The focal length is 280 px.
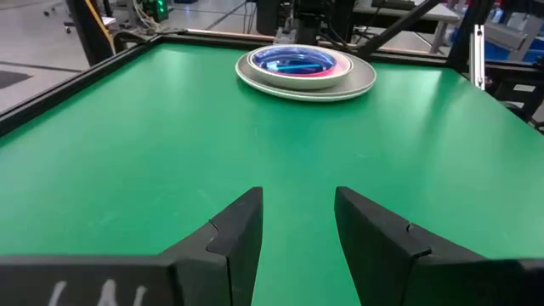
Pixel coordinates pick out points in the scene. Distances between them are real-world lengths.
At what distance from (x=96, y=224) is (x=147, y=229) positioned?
0.045m

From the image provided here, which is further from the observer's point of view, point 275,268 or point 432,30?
point 432,30

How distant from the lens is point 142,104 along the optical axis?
16.50 inches

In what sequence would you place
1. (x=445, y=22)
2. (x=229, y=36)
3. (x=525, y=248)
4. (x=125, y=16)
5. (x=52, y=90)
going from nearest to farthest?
(x=525, y=248), (x=52, y=90), (x=229, y=36), (x=445, y=22), (x=125, y=16)

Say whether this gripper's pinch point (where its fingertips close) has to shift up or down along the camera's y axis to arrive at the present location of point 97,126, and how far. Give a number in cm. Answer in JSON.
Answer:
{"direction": "up", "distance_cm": 5.9}

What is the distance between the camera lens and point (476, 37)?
23.75 inches

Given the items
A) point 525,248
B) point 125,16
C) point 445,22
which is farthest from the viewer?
point 125,16

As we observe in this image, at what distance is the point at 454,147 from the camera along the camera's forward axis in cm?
37.5

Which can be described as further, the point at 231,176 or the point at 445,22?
the point at 445,22

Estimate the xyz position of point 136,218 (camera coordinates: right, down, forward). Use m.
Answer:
(-0.124, 0.056, 0.247)

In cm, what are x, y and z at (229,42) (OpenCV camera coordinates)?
(-11.4, -29.0, 69.9)

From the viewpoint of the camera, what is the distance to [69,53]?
3.212 m

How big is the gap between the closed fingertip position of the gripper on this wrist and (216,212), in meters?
0.166

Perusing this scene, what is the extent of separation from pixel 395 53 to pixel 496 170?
46.2cm

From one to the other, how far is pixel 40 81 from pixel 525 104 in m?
3.427

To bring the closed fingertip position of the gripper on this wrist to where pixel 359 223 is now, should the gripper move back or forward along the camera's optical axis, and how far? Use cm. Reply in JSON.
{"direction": "back", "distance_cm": 2.7}

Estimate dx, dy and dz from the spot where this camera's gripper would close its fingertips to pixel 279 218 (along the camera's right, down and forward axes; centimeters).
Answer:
(-0.5, 3.9, 14.7)

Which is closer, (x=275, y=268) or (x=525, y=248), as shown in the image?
(x=275, y=268)

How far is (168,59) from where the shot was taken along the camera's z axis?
58.9cm

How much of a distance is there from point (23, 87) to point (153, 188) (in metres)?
3.086

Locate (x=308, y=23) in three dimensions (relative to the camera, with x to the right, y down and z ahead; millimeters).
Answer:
(82, -318, 659)

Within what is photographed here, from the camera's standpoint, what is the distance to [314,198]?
0.281 m

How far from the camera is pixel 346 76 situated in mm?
486

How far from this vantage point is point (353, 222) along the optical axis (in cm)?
8.7

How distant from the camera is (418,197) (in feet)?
0.953

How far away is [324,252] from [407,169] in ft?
0.550

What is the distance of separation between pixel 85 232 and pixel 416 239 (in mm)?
258
